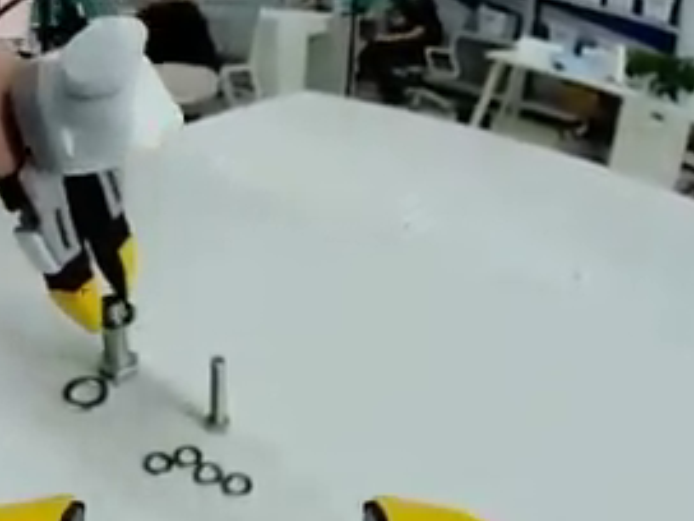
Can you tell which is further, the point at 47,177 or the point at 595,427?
the point at 595,427

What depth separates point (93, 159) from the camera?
239 mm

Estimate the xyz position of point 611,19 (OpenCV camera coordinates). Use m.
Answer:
(2.459, -2.031, 4.009)

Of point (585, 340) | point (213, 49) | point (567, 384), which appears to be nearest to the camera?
point (567, 384)

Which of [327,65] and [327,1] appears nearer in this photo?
[327,65]

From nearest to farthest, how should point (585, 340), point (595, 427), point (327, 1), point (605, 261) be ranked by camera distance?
1. point (595, 427)
2. point (585, 340)
3. point (605, 261)
4. point (327, 1)

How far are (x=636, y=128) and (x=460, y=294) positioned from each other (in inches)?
95.21

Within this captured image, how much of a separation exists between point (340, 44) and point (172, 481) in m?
3.803

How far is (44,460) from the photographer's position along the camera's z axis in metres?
0.286

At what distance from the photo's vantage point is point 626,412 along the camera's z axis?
408mm

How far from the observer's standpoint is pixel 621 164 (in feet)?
8.190

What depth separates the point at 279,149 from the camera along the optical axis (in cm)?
86.3

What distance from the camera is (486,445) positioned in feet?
1.189

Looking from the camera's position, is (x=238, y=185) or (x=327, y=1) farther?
(x=327, y=1)

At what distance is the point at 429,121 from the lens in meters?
1.145

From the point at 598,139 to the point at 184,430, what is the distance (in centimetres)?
381.5

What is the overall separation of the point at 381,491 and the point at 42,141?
28.2cm

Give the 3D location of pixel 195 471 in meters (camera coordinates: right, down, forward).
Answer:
(-0.089, 0.132, 0.308)

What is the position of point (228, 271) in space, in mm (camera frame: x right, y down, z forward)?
(-115, 11, 519)

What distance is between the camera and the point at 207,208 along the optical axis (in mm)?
636

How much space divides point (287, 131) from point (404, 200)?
1.074 ft

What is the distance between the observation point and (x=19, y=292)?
0.436m

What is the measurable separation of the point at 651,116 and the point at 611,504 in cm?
258.5
